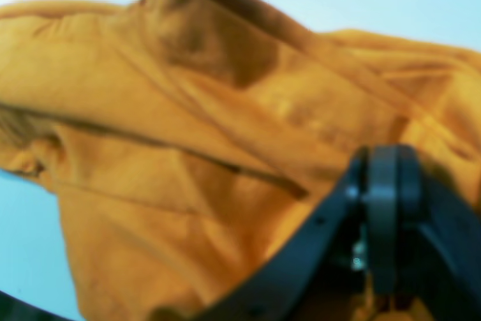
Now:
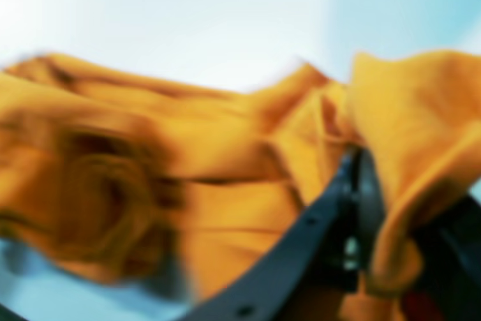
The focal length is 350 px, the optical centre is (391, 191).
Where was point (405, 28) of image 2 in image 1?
out of view
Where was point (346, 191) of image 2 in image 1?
on the gripper
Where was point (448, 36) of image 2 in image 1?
out of view
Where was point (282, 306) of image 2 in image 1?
on the gripper
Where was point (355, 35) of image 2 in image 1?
out of view
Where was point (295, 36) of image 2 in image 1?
out of view
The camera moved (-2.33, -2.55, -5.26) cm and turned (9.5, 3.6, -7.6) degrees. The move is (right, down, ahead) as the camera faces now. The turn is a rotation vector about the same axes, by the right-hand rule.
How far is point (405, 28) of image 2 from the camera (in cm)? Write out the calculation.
Match in image 1: out of view, so can't triangulate
Estimated depth ~ 20.5 cm
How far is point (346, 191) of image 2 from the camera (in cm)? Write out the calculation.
Match in image 1: it moves with the camera, so can't triangulate
Estimated depth ~ 9.5 cm
